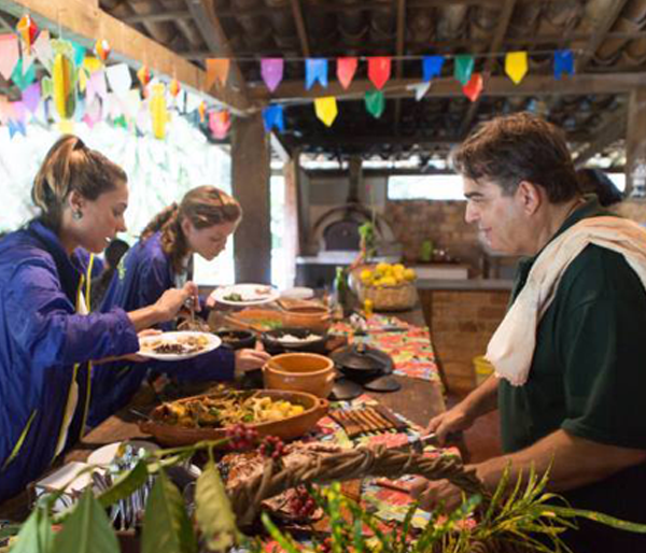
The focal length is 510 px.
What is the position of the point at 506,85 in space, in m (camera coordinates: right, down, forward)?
(1.66, -1.73, 4.65)

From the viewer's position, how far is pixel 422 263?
9641mm

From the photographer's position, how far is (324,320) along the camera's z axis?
238 centimetres

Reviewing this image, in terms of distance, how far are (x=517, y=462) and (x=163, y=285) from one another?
1661 millimetres

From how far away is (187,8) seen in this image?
3785 millimetres

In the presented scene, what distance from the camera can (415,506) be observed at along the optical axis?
695mm

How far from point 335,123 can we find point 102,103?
5.08m

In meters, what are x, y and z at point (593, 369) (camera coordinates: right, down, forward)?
(0.57, 0.20, 1.09)

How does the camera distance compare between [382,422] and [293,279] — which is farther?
[293,279]

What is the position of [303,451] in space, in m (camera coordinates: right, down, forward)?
(-0.04, 0.37, 1.08)

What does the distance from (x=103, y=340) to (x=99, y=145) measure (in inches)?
165

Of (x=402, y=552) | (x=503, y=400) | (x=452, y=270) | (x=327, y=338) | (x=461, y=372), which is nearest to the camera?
(x=402, y=552)

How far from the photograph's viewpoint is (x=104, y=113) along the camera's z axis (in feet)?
11.7

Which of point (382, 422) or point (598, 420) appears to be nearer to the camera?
point (598, 420)

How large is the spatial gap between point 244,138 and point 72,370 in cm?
371

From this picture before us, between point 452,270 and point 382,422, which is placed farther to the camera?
point 452,270

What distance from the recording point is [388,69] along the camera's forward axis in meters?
3.94

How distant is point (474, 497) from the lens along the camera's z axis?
67 cm

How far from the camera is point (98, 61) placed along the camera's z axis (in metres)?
2.57

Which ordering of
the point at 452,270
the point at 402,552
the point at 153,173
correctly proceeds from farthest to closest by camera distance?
the point at 452,270 > the point at 153,173 > the point at 402,552

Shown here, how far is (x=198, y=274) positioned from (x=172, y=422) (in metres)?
8.33

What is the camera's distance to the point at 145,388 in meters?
1.88

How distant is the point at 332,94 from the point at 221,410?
3.96 metres
